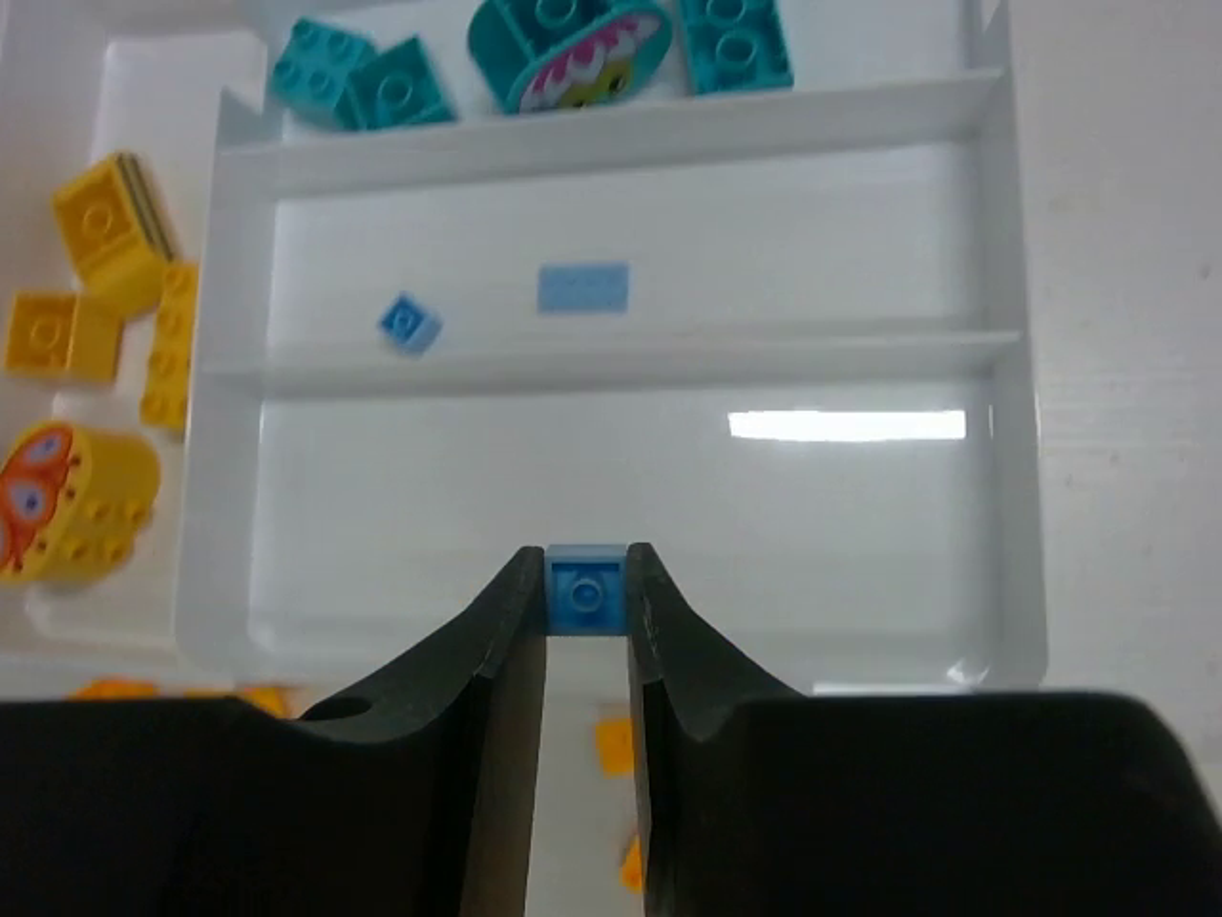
Prompt: If you convert top-origin pixel y to y-up coordinates using y' = height - y, which has the smaller y', the blue brick at pixel (583, 577) or the blue cube at pixel (409, 325)?
Response: The blue brick

Prompt: Which border of the image, left or right, is farther from the blue cube at pixel (409, 325)?
Response: Right

